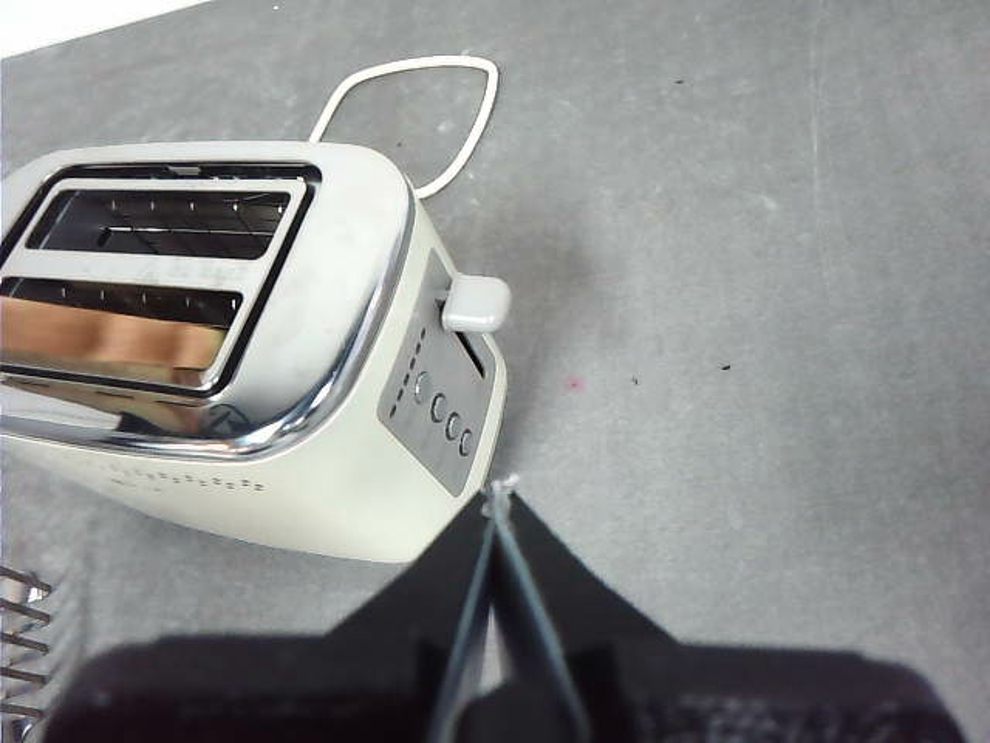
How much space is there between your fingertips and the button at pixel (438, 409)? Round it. 19 centimetres
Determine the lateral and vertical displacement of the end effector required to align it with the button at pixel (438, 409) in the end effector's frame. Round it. left 3 centimetres / down 6 centimetres
